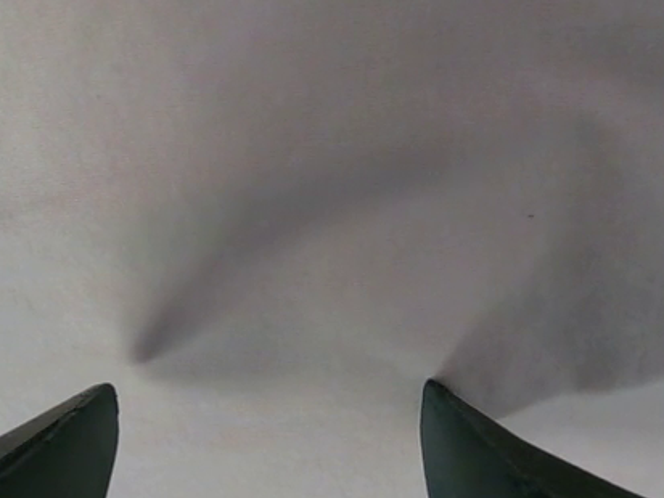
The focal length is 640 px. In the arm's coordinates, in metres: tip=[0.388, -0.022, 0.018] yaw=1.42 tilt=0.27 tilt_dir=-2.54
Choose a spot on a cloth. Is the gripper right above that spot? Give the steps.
Cloth: at (264, 183)
Spot straight below the gripper: (272, 380)
Gap right in the image: about 0.000 m
Gap up in the image: about 0.053 m
Image right, in the arm's axes = (cos(yaw), sin(yaw)) = (cos(1.42), sin(1.42)) = (0.150, 0.989)
Image up, in the arm's axes = (-sin(yaw), cos(yaw)) = (-0.989, 0.150)
Move = gap right * image right + gap up * image up = 0.000 * (0.150, 0.989) + 0.053 * (-0.989, 0.150) = (-0.052, 0.008) m
Target = tip + move = (0.388, -0.022) + (-0.052, 0.008) = (0.336, -0.014) m
Length of the move = sqrt((-0.052)^2 + 0.008^2) = 0.053 m
Lined up (within 0.02 m)? 0.053 >= 0.02, so no
